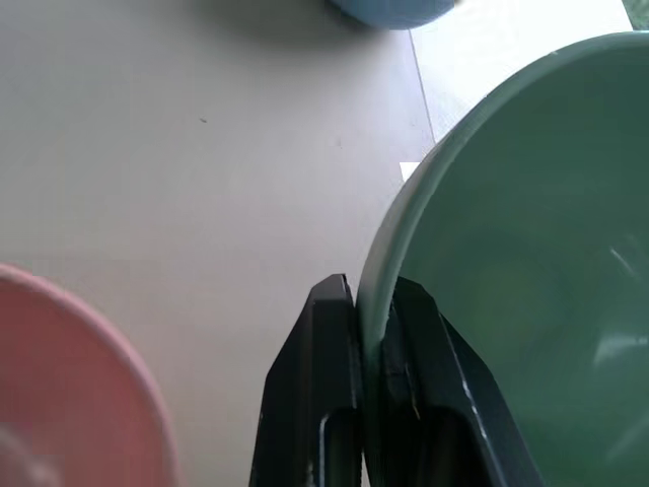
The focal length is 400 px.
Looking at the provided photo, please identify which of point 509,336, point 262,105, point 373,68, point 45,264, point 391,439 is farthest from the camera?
point 373,68

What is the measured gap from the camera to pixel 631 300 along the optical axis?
0.13 m

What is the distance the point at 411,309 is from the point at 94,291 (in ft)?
0.46

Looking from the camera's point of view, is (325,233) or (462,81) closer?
(325,233)

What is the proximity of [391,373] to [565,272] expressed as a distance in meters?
0.09

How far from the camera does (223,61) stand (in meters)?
0.22

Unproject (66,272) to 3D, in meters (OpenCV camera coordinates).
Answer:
(-0.100, 0.011, 0.157)

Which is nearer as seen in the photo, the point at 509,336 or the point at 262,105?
the point at 509,336

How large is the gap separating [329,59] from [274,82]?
0.05 meters

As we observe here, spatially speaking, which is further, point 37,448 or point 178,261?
point 178,261

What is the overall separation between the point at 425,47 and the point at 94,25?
232mm

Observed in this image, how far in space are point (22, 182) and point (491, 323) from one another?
0.603 ft

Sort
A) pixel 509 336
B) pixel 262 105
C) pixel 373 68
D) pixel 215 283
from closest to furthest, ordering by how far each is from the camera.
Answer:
1. pixel 509 336
2. pixel 215 283
3. pixel 262 105
4. pixel 373 68

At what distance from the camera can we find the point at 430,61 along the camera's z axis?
0.31 meters

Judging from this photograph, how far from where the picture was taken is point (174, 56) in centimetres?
20.7

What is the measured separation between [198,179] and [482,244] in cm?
13.7

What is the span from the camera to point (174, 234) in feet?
0.60

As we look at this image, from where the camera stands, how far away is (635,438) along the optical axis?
13.0 centimetres

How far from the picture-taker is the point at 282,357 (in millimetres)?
64

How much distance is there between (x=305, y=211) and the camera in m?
0.22

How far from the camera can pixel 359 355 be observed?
6.6 centimetres

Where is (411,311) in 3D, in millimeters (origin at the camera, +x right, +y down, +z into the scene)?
(16, 12, 69)

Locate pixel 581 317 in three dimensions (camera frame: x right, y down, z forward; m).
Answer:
(0.087, 0.024, 0.130)
